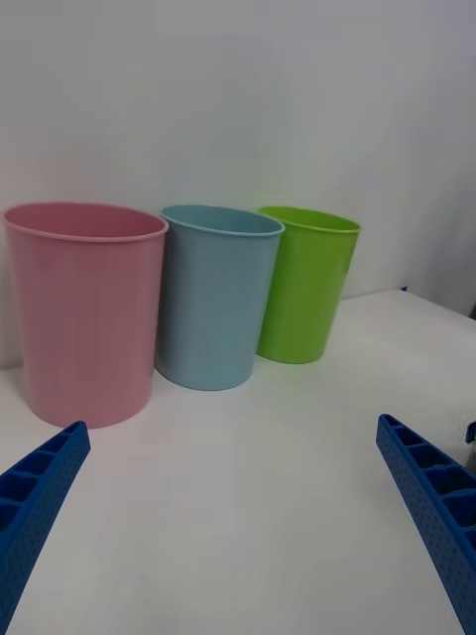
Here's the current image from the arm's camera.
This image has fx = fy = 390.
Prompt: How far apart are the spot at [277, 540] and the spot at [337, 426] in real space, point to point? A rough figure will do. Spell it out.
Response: one hundred ninety-two millimetres

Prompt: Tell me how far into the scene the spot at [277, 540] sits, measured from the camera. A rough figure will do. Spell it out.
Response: three hundred forty-seven millimetres

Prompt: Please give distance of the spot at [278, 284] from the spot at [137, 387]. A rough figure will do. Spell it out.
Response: two hundred fifty-nine millimetres

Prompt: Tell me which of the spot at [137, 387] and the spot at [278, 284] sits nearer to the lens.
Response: the spot at [137, 387]

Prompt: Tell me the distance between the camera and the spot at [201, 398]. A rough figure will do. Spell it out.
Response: five hundred twenty-four millimetres

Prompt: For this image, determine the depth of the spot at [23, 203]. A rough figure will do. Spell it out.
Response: four hundred forty-six millimetres

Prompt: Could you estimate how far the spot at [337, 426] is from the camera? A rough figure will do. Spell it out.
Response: five hundred three millimetres

